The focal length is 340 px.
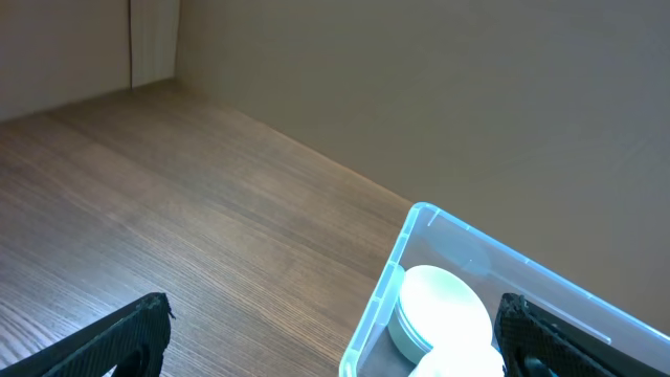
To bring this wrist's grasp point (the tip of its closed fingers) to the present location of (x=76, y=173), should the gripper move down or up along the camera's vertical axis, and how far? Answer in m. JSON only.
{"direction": "up", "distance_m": 0.056}

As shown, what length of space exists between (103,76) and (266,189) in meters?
0.364

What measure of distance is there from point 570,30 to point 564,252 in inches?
14.78

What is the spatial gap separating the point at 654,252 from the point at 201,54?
903 millimetres

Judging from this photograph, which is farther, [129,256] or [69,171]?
[69,171]

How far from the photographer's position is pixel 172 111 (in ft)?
2.122

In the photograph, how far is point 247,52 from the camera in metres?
0.661

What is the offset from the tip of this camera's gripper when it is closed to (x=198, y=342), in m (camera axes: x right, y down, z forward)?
(-0.139, 0.123, 0.249)

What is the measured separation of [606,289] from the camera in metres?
0.612

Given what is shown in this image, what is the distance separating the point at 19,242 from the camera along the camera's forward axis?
0.362 meters

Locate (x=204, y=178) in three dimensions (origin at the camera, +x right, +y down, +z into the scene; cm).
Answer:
(-20.7, -1.7, 53.5)

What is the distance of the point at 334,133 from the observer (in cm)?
67.2

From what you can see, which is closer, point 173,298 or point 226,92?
point 173,298

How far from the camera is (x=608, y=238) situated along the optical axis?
1.864 feet

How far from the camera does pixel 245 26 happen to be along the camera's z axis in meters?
0.636

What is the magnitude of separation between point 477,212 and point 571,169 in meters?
0.164

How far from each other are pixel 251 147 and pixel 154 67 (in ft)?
0.930

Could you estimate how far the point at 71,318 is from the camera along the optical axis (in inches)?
12.72

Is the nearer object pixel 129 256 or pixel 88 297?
pixel 88 297

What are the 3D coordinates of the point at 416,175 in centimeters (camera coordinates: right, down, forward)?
(15.3, -2.7, 64.8)

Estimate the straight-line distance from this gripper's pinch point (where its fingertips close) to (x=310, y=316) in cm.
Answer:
33.7

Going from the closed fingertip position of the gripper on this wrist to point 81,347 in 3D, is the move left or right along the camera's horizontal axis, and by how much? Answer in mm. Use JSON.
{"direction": "left", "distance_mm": 48}

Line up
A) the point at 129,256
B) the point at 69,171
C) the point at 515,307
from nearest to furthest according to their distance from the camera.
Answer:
the point at 515,307 < the point at 129,256 < the point at 69,171

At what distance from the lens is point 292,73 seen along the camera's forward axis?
646mm

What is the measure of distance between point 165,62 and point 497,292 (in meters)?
0.755

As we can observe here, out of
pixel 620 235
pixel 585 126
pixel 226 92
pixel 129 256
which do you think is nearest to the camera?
pixel 129 256

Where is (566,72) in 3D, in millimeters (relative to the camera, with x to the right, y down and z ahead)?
(333, -168, 484)
